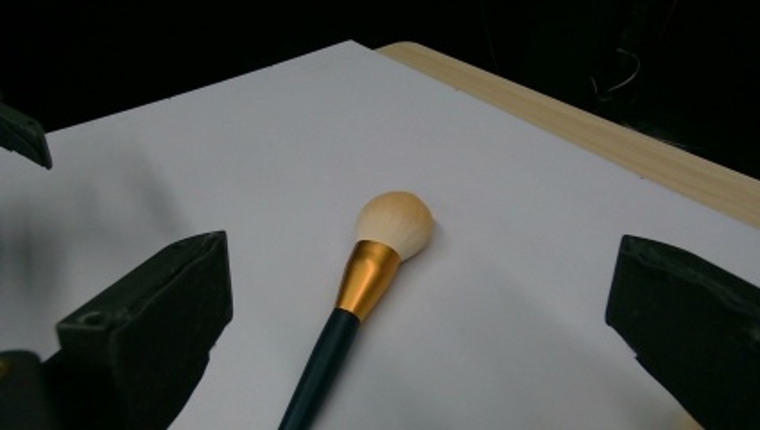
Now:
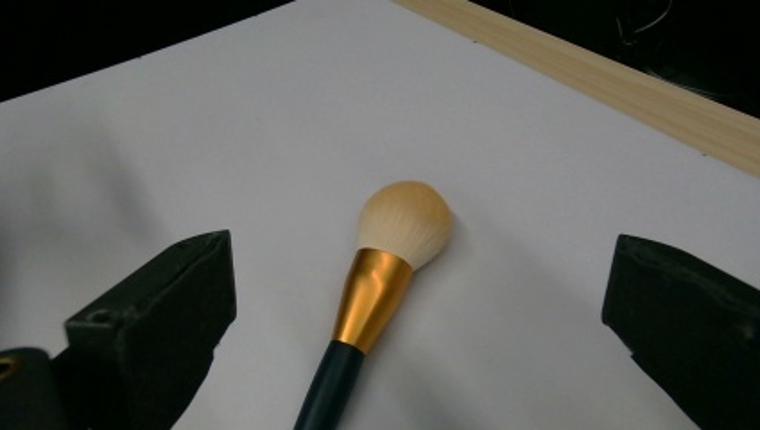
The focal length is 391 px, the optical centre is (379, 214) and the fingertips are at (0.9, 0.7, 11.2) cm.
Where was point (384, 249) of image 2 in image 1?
[377, 241]
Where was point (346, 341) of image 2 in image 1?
[346, 308]
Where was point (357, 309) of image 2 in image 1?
[355, 284]
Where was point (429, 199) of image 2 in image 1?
[414, 204]
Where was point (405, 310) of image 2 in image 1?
[394, 293]
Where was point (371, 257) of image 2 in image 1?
[367, 246]
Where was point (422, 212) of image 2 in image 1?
[408, 212]
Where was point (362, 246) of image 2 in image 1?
[360, 239]
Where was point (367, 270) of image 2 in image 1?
[363, 256]
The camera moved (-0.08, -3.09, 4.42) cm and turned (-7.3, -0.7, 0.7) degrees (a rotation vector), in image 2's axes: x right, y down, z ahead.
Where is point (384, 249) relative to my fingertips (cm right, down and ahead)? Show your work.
In image 1: (377, 241)
Lens distortion: small
With the camera's turn undone = (377, 241) rotated by (7.3, 0.7, -0.7) degrees = (382, 191)
Shift in y = 191 - 249 = -58 px
Pixels from centre = 191 - 214 = -23 px
Depth = (focal length * move down - pixels from centre * move ahead) / shift = (391 * (-3.09) - (-23) * 4.42) / (-58) = (-1208.19 - (-101.66)) / (-58) = -1106.53 / (-58) = 19.1 cm
Right of the camera = (x - centre x) * depth / focal length = (384 - 379) * 19.1 / 391 = 0.2 cm
Down from the camera = (y - centre y) * depth / focal length = (249 - 214) * 19.1 / 391 = 1.7 cm
From the fingertips = (right, down, depth) - fingertips = (0.2, 1.7, 19.1) - (0.9, 0.7, 11.2) = (-0.7, 1.0, 7.9) cm
Would the fingertips close on that exact spot? no
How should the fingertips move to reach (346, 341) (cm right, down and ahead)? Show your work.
In image 1: (346, 308)
Lens distortion: small
With the camera's turn undone = (346, 308) rotated by (7.3, 0.7, -0.7) degrees = (352, 257)
Shift in y = 257 - 341 = -84 px
Pixels from centre = 257 - 214 = 43 px
Depth = (focal length * move down - pixels from centre * move ahead) / shift = (391 * (-3.09) - 43 * 4.42) / (-84) = (-1208.19 - 190.06) / (-84) = -1398.25 / (-84) = 16.6 cm
Right of the camera = (x - centre x) * depth / focal length = (346 - 379) * 16.6 / 391 = -1.4 cm
Down from the camera = (y - centre y) * depth / focal length = (341 - 214) * 16.6 / 391 = 5.4 cm
From the fingertips = (right, down, depth) - fingertips = (-1.4, 5.4, 16.6) - (0.9, 0.7, 11.2) = (-2.3, 4.7, 5.4) cm
Would the fingertips close on that exact spot? no
